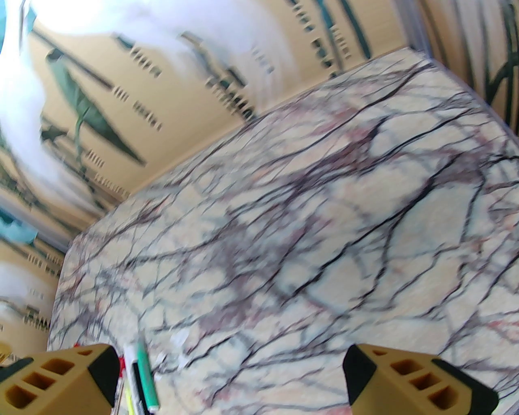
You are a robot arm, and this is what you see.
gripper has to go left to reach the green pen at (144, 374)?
Yes

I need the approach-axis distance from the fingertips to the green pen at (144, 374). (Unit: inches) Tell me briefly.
Roughly 4.6 inches ahead of the tips.

